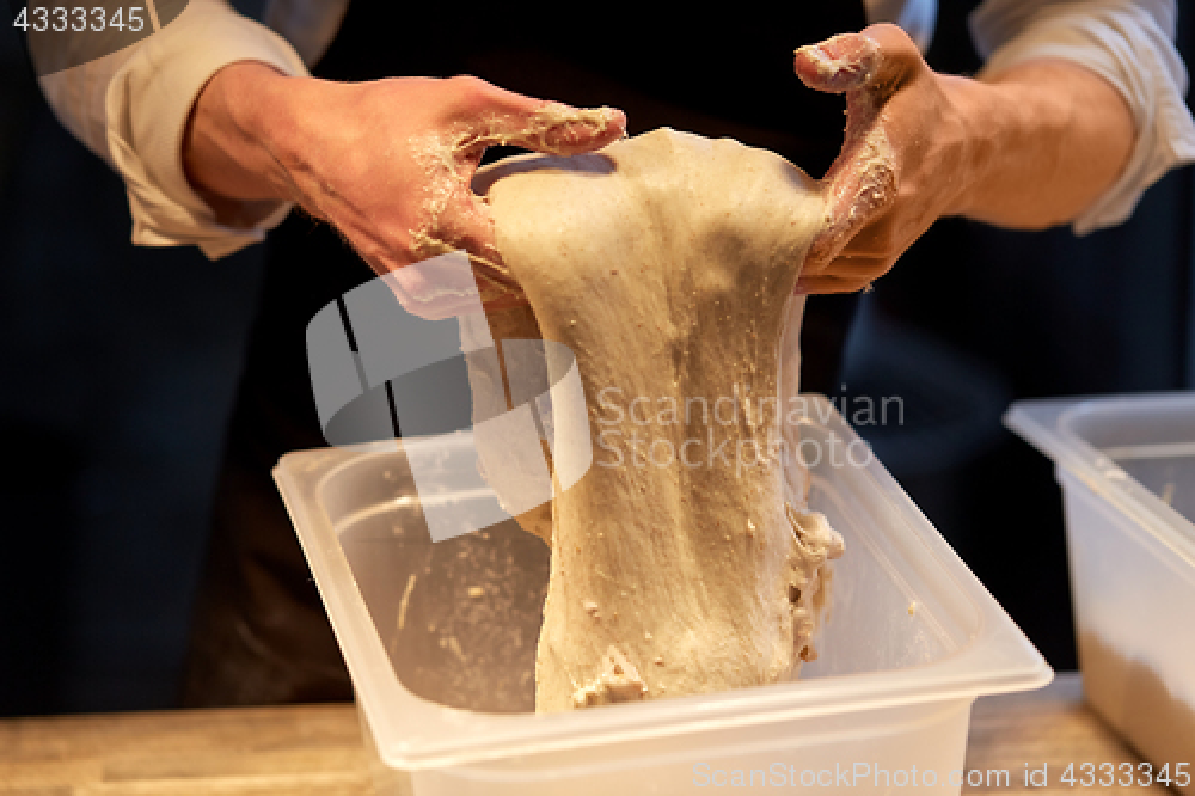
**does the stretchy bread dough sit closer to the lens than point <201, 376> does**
yep

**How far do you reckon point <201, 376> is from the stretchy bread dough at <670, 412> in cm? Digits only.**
36.9

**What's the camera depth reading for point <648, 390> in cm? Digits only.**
62.8

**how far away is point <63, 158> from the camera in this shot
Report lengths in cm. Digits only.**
85.4

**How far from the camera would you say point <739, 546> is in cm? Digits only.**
64.2

